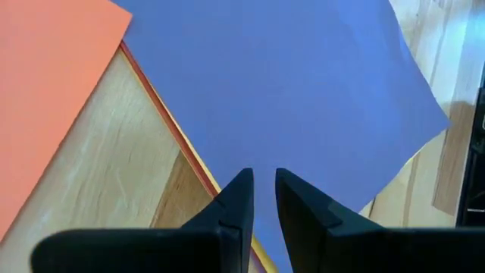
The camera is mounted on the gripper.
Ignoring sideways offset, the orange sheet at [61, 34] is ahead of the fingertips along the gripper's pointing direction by 43 mm.
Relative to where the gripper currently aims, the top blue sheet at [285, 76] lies 20 mm right and 36 mm up.
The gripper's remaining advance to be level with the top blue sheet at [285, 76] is 93 mm.
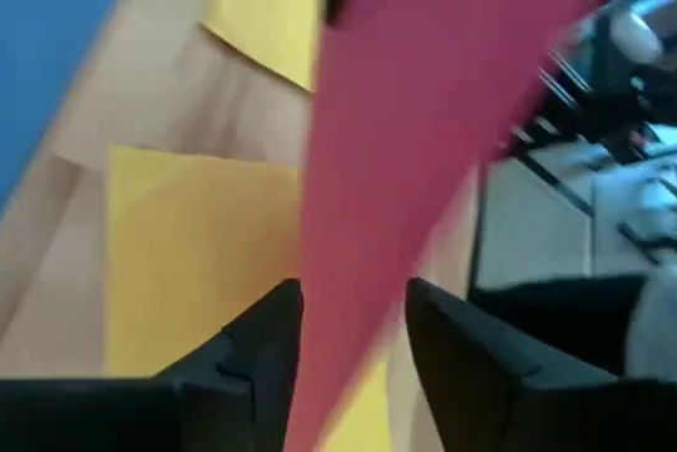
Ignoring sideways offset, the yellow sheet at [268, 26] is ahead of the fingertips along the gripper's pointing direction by 309 mm.
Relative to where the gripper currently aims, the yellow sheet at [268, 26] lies 58 mm left and 103 mm up.
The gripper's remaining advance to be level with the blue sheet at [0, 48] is 176 mm.
